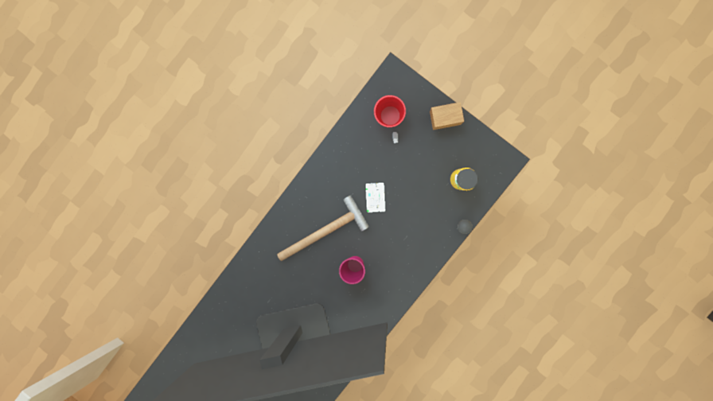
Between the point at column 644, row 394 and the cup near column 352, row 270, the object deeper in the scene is the point at column 644, row 394.
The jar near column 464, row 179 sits 4 feet from the camera.
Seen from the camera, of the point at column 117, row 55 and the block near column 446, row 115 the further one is the point at column 117, row 55.
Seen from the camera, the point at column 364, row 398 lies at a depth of 7 feet.
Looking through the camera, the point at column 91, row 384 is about 7 feet away.
